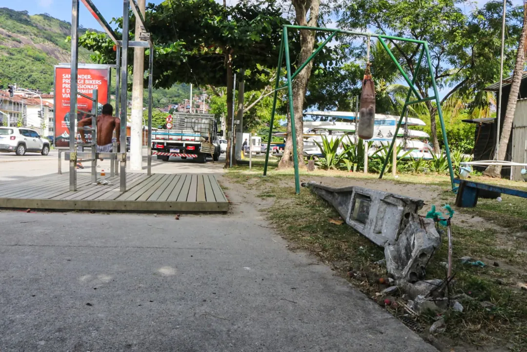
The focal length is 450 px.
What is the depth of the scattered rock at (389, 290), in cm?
332.6
